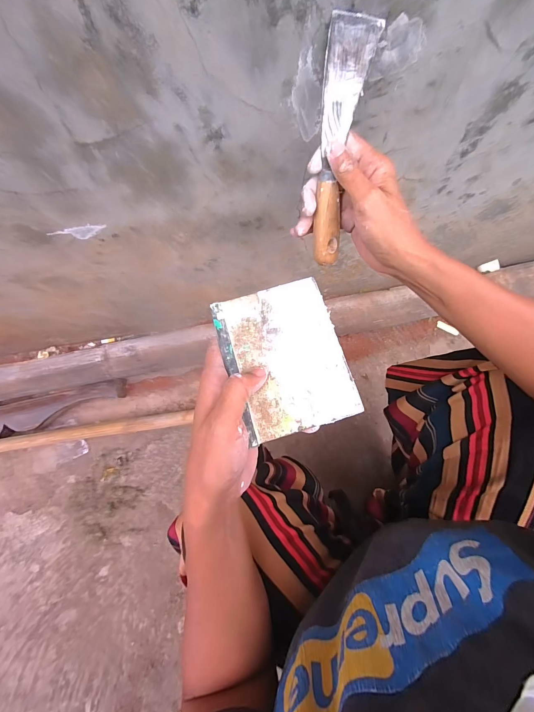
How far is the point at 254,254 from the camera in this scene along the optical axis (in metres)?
0.45

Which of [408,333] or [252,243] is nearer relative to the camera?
[252,243]

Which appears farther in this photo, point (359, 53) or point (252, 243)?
point (252, 243)

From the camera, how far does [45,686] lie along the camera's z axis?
544mm

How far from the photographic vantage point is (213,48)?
209 millimetres

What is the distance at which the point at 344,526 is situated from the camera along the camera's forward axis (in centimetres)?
43.2

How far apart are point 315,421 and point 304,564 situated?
0.20 m

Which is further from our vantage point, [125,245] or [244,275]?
[244,275]

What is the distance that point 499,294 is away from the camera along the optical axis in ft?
0.85

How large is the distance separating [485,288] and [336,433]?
1.524 feet

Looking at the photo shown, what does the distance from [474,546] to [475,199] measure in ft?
1.42

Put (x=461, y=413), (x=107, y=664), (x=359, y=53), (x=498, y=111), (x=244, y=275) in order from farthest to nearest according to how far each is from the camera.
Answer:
(x=107, y=664) > (x=244, y=275) > (x=461, y=413) > (x=498, y=111) > (x=359, y=53)

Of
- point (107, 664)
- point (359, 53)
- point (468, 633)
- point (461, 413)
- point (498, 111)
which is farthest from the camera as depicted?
point (107, 664)

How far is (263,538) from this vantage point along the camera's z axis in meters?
0.30

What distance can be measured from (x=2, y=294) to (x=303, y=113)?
1.410ft

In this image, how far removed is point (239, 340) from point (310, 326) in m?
0.06

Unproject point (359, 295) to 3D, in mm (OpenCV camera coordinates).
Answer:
(200, -129, 654)

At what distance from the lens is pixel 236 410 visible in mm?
203

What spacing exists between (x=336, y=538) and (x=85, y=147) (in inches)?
18.82

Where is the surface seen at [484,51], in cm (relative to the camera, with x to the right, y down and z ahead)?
(16.9, -23.5, 23.7)

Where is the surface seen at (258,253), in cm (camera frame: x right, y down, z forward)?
(-1.1, -14.8, 45.1)

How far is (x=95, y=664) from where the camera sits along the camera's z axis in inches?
21.91

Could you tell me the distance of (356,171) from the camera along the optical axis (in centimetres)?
24.9
